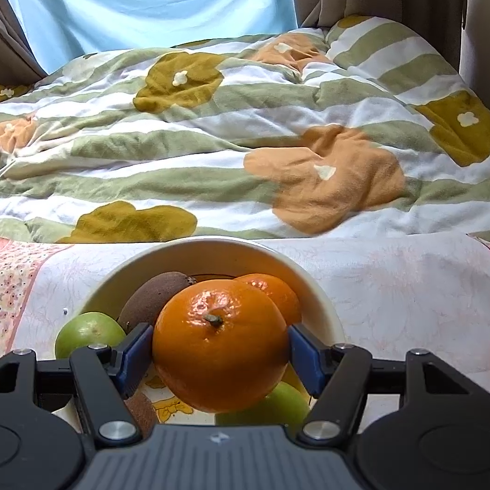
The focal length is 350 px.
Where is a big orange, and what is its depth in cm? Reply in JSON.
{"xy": [219, 348], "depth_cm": 11.3}
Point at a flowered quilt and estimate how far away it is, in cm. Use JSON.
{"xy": [348, 130], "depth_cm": 60.7}
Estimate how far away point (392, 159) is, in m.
0.531
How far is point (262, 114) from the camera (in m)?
0.657
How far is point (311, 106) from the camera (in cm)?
64.7
